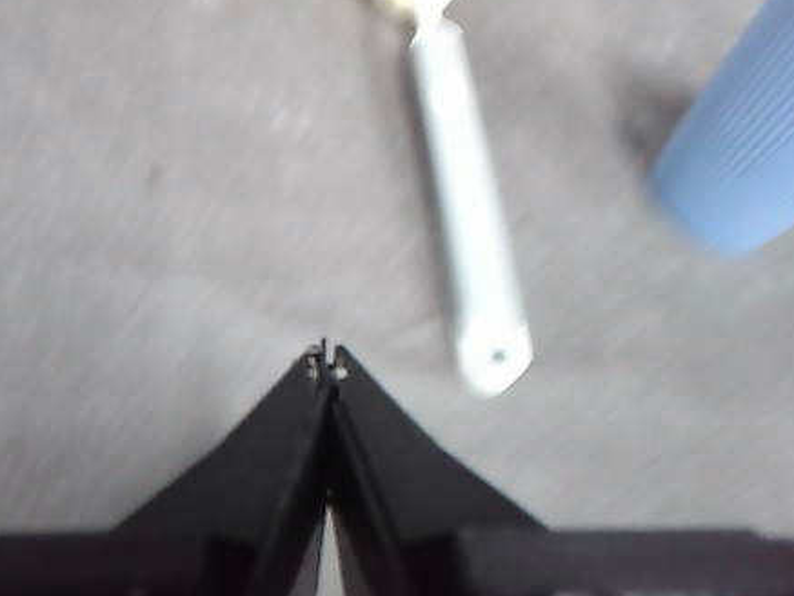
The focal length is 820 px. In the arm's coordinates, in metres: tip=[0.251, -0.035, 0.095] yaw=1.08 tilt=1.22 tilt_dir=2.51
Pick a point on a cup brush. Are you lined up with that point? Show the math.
Cup brush: pixel (442, 97)
Where the gripper would land if it went straight down: (198, 584)
Offset right in the image ~ 0.068 m
Offset up in the image ~ 0.187 m
Image right, in the arm's axes = (cos(yaw), sin(yaw)) = (cos(1.08), sin(1.08)) = (0.471, 0.882)
Image up, in the arm's axes = (-sin(yaw), cos(yaw)) = (-0.882, 0.471)
Move = offset right * image right + offset up * image up = 0.068 * (0.471, 0.882) + 0.187 * (-0.882, 0.471) = (-0.133, 0.148) m
Goal = tip + move = (0.251, -0.035) + (-0.133, 0.148) = (0.118, 0.113) m
Distance to move = sqrt((-0.133)**2 + 0.148**2) = 0.199 m
Lined up (within 0.02 m)? 0.199 >= 0.02, so no
